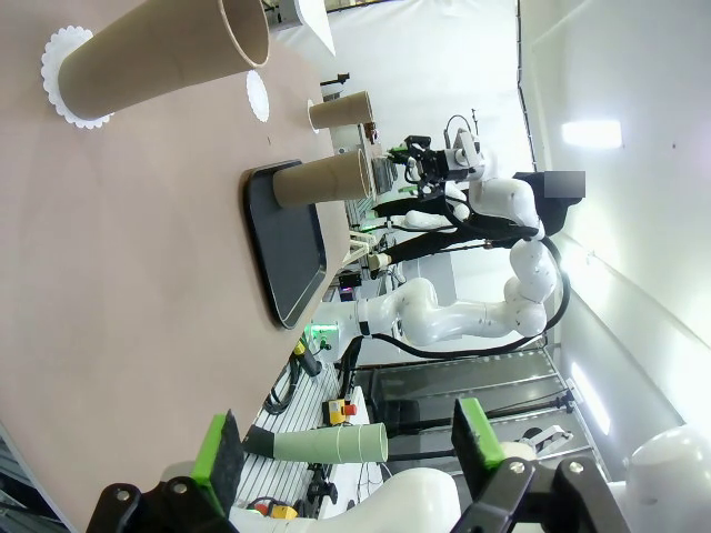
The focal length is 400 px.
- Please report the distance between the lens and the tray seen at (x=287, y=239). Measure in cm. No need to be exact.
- About 76cm
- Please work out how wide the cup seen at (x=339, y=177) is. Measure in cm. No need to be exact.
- About 7cm
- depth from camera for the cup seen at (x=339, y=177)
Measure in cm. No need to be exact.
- About 62cm
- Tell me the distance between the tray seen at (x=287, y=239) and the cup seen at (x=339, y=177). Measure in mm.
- About 193mm
